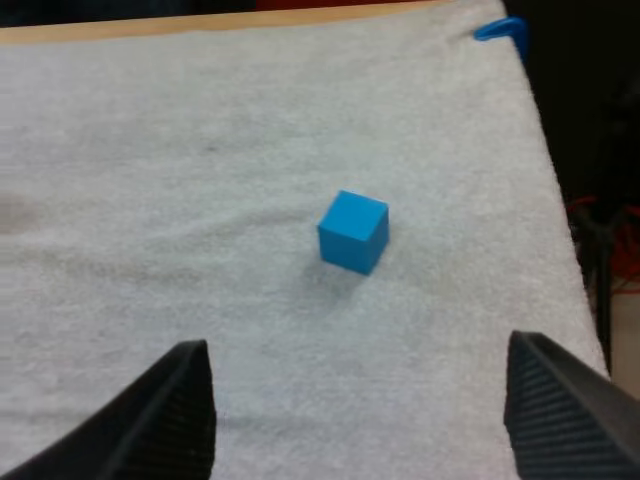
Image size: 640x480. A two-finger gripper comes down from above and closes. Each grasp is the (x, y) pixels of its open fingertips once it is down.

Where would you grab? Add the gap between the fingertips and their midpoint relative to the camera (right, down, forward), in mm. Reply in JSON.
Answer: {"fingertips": [[298, 253], [412, 237]], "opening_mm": 88, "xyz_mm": [22, -3, 462]}

